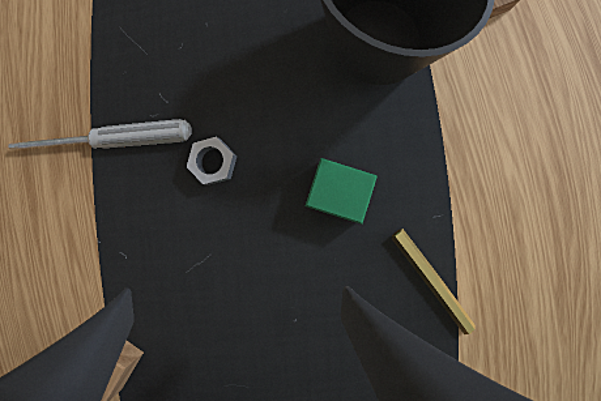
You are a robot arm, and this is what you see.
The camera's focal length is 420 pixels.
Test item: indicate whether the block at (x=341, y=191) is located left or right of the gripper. Right, as far as I can tell.
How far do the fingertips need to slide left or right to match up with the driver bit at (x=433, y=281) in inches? For the driver bit at (x=433, y=281): 4.6 inches right.
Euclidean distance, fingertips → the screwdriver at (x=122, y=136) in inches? My estimate: 5.9 inches.
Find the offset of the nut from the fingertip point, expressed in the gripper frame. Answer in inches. Head 0.9 inches left, 1.6 inches up and 4.4 inches forward.
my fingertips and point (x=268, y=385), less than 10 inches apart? yes
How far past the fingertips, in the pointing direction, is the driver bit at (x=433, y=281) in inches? About 2.8 inches along the axis.
